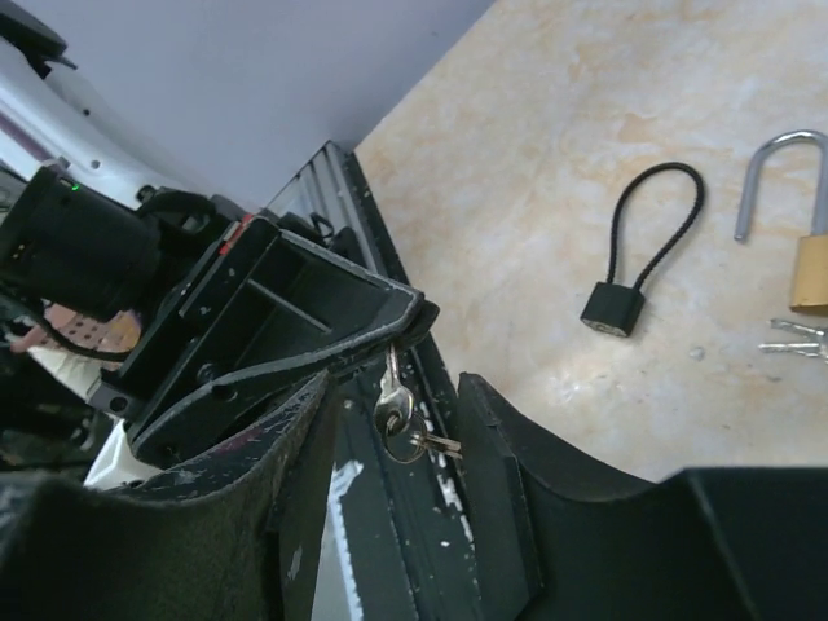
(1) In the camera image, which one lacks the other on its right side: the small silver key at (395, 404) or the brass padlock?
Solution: the brass padlock
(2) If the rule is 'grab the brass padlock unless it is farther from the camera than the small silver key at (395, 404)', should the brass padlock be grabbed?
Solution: no
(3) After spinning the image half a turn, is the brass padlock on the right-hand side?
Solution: no
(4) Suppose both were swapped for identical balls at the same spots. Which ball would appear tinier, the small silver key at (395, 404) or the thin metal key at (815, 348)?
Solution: the thin metal key
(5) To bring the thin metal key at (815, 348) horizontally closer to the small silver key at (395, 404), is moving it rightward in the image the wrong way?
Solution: yes
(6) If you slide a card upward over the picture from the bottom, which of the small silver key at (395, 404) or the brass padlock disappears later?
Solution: the brass padlock
